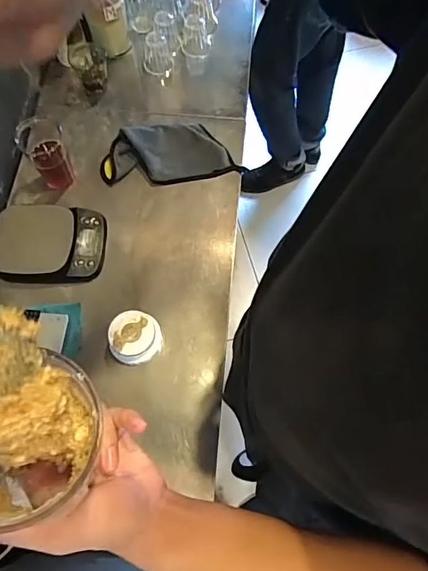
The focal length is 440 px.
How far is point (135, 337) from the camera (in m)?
0.722
